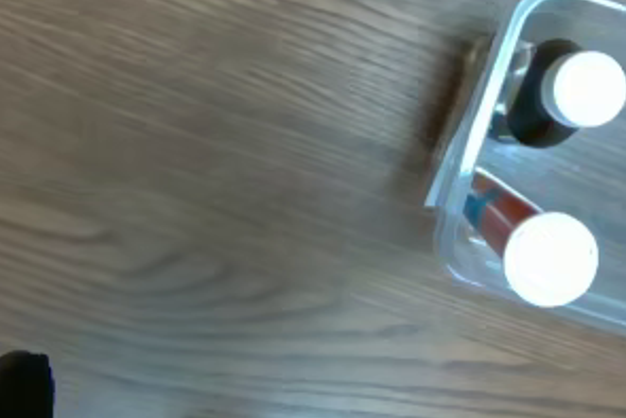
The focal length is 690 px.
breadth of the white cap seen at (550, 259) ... 3.3 centimeters
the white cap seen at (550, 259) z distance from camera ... 24.6 centimeters
